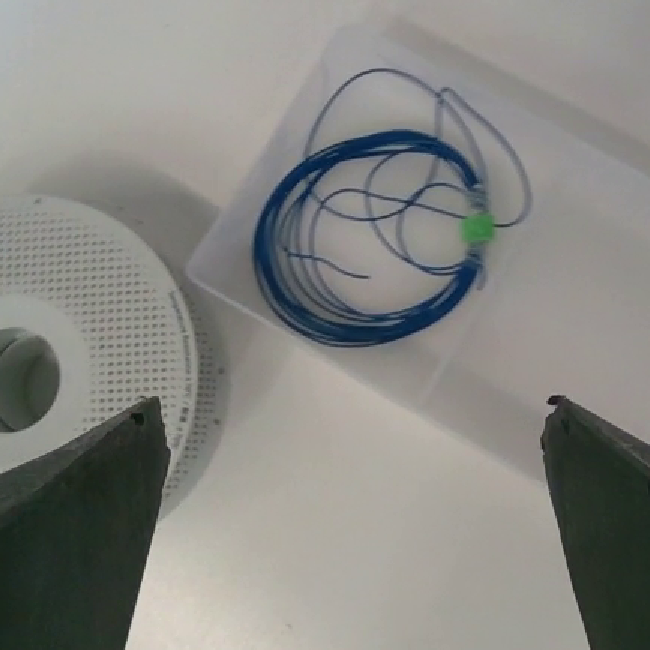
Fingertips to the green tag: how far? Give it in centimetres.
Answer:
25.6 centimetres
